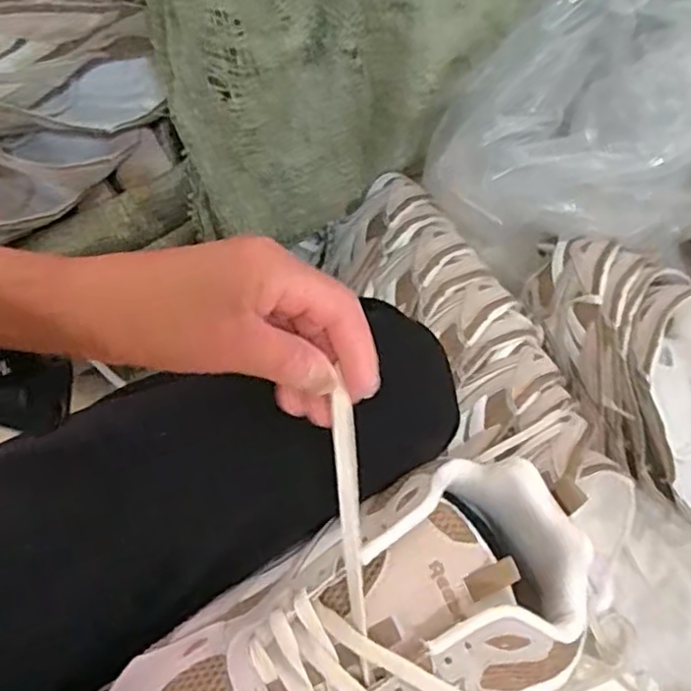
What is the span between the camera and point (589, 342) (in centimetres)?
65.8

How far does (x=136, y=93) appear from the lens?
52.7 cm

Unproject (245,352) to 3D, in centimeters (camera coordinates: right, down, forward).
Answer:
(-3.8, 0.3, 25.3)

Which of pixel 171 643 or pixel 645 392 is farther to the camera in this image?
pixel 645 392

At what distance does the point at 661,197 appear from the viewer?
647 mm

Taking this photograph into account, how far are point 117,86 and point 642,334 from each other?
1.677 feet

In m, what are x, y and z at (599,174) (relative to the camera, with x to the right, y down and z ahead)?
(0.230, -0.155, 0.602)

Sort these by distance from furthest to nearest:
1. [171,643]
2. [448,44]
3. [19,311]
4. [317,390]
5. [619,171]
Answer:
[619,171], [448,44], [171,643], [317,390], [19,311]

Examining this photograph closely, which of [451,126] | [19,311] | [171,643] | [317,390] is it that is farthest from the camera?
[451,126]

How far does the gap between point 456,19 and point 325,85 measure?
0.350 feet

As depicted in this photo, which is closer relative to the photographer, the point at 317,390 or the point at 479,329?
the point at 317,390

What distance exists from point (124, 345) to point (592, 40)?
1.878ft

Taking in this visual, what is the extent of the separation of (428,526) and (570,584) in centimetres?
7.8

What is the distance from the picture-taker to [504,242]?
75.5 centimetres

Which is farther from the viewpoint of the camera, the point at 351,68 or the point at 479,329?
the point at 479,329

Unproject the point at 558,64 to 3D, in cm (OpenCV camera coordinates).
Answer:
(20.0, -26.4, 62.3)

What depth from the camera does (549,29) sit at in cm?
62.9

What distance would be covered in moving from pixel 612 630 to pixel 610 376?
0.25 m

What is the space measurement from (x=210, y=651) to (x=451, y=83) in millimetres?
445

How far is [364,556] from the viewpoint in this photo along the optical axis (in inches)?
11.73

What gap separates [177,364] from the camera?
25.2 centimetres

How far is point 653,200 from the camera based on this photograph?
647 millimetres

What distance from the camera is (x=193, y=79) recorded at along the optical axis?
1.419ft
